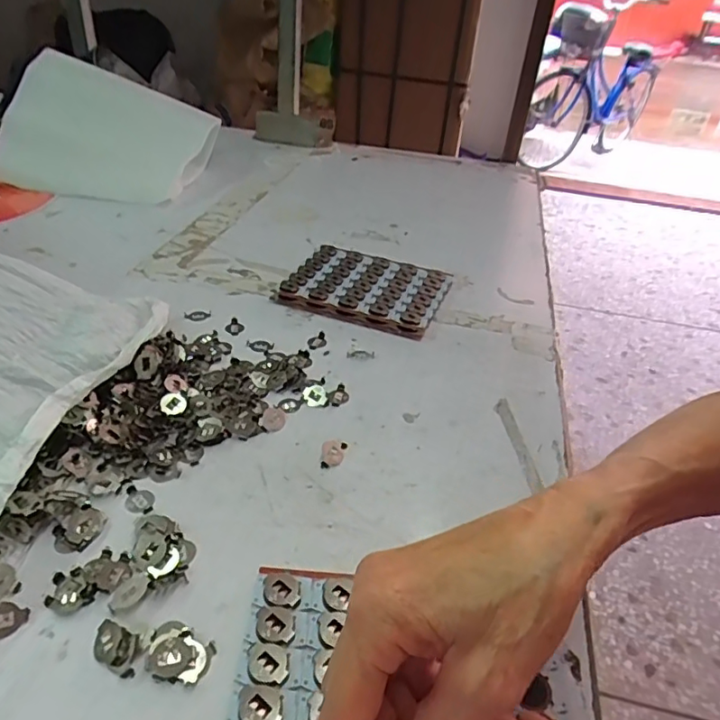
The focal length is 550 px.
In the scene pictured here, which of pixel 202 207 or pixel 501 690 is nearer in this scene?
pixel 501 690

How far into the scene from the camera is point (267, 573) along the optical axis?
28.6cm

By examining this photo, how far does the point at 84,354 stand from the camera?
14.08 inches

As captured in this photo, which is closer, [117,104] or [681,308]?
[117,104]

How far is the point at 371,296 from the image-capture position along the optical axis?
51.8 centimetres

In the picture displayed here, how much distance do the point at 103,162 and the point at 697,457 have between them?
0.776 m

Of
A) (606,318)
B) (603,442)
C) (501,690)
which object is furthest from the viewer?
(606,318)

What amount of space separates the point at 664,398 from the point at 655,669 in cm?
97.7

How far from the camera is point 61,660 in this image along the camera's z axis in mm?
249

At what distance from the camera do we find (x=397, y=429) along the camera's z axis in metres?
0.387

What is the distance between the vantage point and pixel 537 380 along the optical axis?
441mm

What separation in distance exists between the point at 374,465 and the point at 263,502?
0.076 metres

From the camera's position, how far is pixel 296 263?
1.886 feet

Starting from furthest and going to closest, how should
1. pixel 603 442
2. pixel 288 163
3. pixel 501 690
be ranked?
pixel 603 442, pixel 288 163, pixel 501 690

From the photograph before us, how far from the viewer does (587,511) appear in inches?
8.10

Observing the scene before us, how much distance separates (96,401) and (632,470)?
12.55 inches

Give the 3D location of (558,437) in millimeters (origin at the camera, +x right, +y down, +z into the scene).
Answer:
(141, 55, 388)

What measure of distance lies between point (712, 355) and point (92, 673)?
2269 millimetres

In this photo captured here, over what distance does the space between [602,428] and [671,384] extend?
1.418 ft

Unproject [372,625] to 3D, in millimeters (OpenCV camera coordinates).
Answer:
(4, 89, 185)

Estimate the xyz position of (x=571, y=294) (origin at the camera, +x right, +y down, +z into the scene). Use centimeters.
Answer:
(89.4, -27.6, 232.1)

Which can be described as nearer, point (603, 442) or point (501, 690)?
point (501, 690)

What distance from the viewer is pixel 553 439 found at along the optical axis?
385 mm
